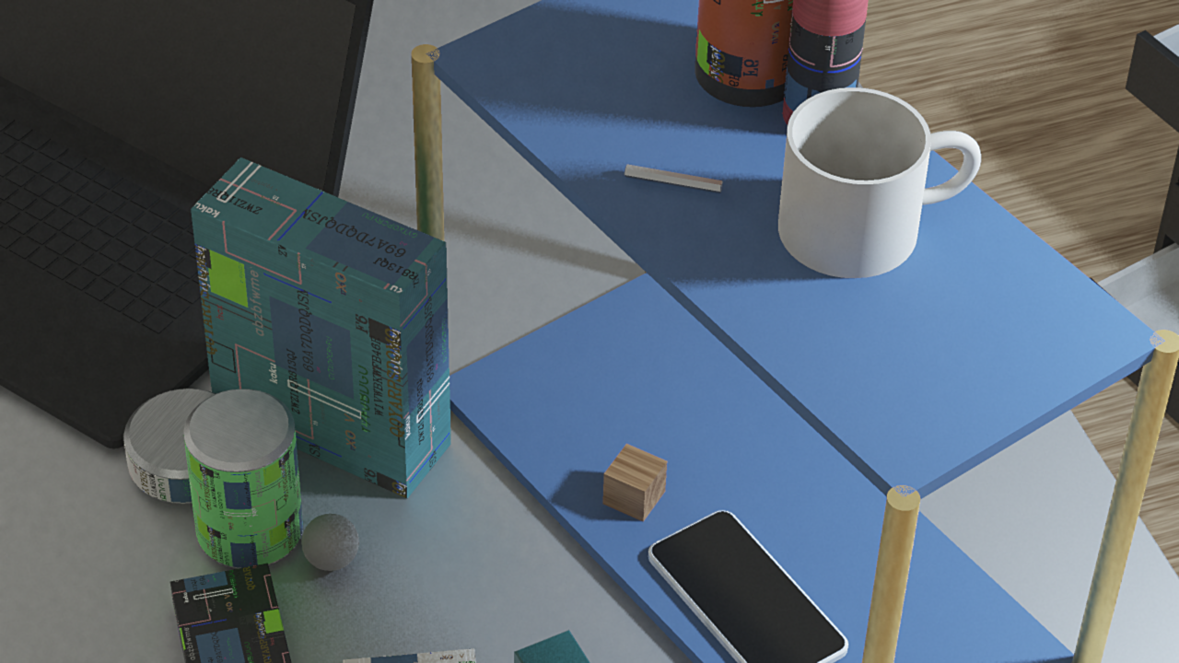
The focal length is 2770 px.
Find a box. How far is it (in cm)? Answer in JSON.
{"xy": [328, 320], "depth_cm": 186.4}
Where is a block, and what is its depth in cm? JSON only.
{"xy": [635, 482], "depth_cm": 191.2}
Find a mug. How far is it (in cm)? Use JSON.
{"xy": [860, 211], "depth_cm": 161.6}
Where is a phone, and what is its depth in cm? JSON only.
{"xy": [744, 594], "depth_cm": 187.7}
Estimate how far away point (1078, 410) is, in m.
3.10
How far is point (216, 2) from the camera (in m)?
2.08
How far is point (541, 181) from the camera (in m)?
2.18
